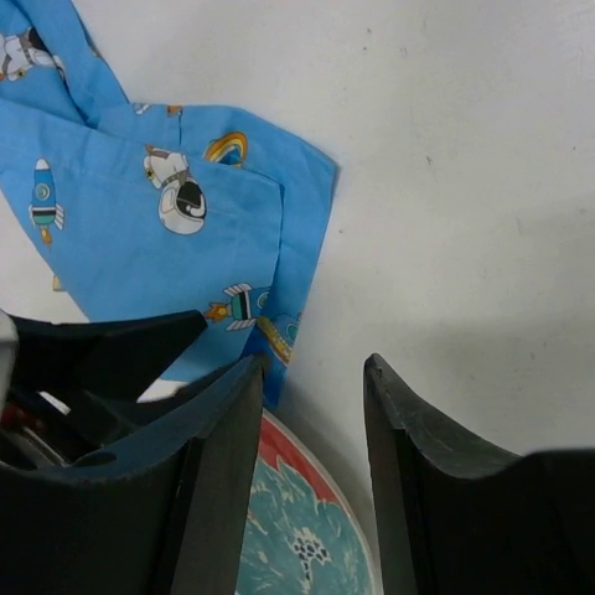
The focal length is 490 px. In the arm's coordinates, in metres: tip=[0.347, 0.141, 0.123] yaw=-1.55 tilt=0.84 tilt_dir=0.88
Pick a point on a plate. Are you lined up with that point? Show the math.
Plate: pixel (304, 546)
Spot straight below the gripper: (452, 286)
Gap right in the image: about -0.097 m
Gap up in the image: about -0.217 m
Image right, in the arm's axes = (cos(yaw), sin(yaw)) = (cos(-1.55), sin(-1.55)) = (0.021, -1.000)
Image up, in the arm's axes = (-sin(yaw), cos(yaw)) = (1.000, 0.021)
Move = gap right * image right + gap up * image up = -0.097 * (0.021, -1.000) + (-0.217) * (1.000, 0.021) = (-0.219, 0.092) m
Target = tip + move = (0.347, 0.141) + (-0.219, 0.092) = (0.128, 0.233) m
Length of the move = sqrt((-0.219)^2 + 0.092^2) = 0.238 m
Lined up (within 0.02 m)? 0.238 >= 0.02, so no
